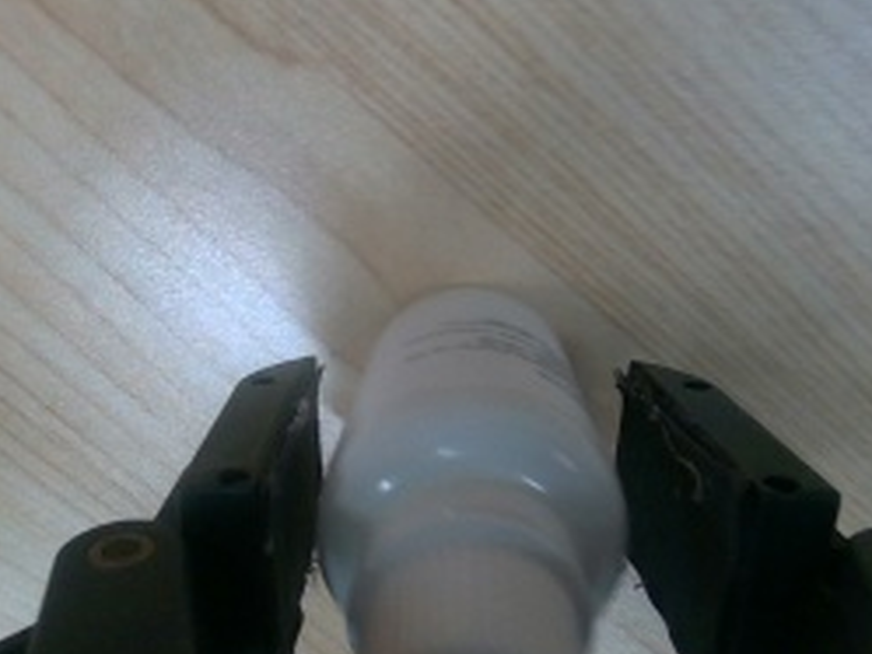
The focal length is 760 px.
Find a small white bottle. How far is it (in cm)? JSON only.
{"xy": [471, 512], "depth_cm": 6.6}
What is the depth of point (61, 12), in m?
0.107
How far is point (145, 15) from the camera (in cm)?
10.6
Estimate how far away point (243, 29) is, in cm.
10.6
